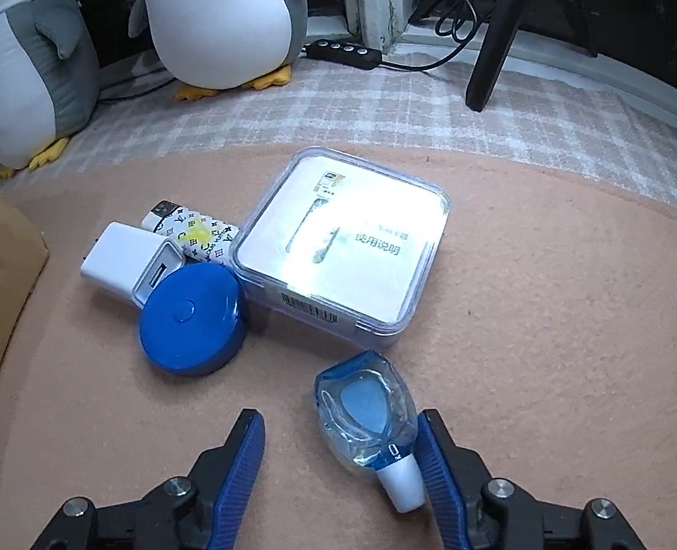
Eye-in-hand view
Query: For this image, is the camera closer to point (136, 381) or not, when compared with point (129, 152)? (Y/N)
Result: Y
Query: Tell me the distance from the camera to point (345, 192).
Result: about 0.141 metres
Query: please estimate depth for point (141, 110)
Result: about 0.289 metres
Query: When you look at this photo, can you tell me which of the two, point (119, 511) or point (568, 370), is positioned farther away from the camera that took it?
Result: point (568, 370)
Query: How distant is point (129, 152) from point (141, 110)?
Result: about 0.079 metres
